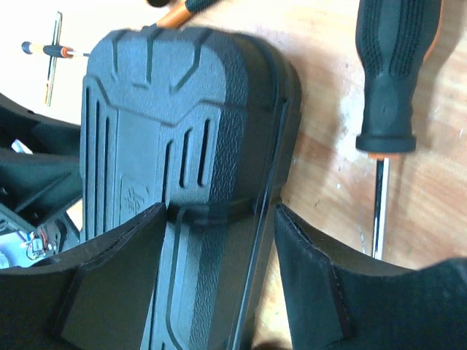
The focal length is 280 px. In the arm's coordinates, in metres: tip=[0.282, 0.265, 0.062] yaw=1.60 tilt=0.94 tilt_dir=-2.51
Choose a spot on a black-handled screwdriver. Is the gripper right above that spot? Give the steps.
Black-handled screwdriver: at (398, 30)
Spot straight below the gripper: (219, 210)
Gap right in the image ≈ 0.074 m
Gap up in the image ≈ 0.079 m
Image right, in the arm's axes = (cos(yaw), sin(yaw)) = (cos(1.60), sin(1.60)) = (-0.029, 1.000)
Image up, in the arm's axes = (-sin(yaw), cos(yaw)) = (-1.000, -0.029)
Move = gap right * image right + gap up * image up = 0.074 * (-0.029, 1.000) + 0.079 * (-1.000, -0.029) = (-0.081, 0.072) m
Target = tip + move = (0.282, 0.265) + (-0.081, 0.072) = (0.201, 0.337) m
Length of the move = sqrt((-0.081)^2 + 0.072^2) = 0.108 m
Lined up (within 0.02 m)? 0.108 >= 0.02, so no
